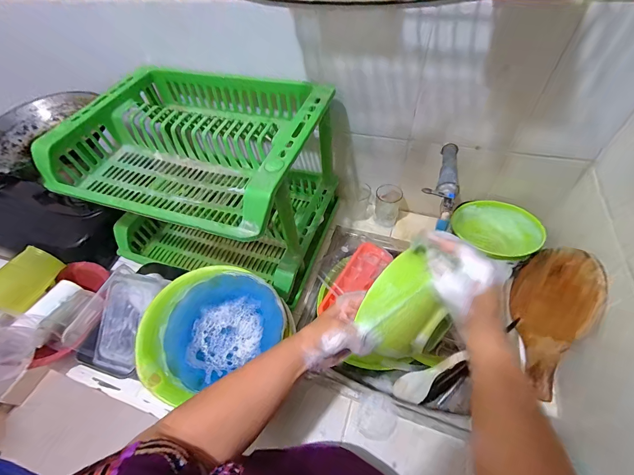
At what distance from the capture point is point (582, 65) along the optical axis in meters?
0.457

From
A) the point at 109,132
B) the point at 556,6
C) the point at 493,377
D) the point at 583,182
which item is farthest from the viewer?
the point at 109,132

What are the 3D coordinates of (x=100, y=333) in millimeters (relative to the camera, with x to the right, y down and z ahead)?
(-420, 186, 567)

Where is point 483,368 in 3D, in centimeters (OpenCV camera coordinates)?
(17.8, 14.1, 31.3)

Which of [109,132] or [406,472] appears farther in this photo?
[109,132]

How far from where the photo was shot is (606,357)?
0.429m

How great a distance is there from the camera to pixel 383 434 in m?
0.504

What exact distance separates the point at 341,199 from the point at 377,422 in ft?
1.701

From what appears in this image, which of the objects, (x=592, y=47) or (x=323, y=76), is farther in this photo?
(x=323, y=76)

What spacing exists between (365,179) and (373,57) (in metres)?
0.281

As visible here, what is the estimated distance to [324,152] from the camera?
66.7cm

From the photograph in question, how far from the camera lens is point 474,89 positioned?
0.529 meters

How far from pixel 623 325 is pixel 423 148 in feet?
1.463

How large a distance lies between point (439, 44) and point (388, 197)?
0.350 metres

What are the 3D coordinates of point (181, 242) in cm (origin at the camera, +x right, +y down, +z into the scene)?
(-36.4, 1.3, 78.5)

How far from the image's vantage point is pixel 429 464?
1.523 feet

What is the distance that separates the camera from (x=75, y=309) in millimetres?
598

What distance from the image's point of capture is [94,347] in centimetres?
57.5

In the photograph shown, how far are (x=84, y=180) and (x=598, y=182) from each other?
0.972 metres

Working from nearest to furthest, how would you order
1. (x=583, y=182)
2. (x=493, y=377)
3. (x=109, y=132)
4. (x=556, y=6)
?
1. (x=493, y=377)
2. (x=556, y=6)
3. (x=583, y=182)
4. (x=109, y=132)

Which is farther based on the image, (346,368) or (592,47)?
(346,368)

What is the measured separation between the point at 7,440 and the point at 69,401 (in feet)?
0.764

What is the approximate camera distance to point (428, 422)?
1.681ft
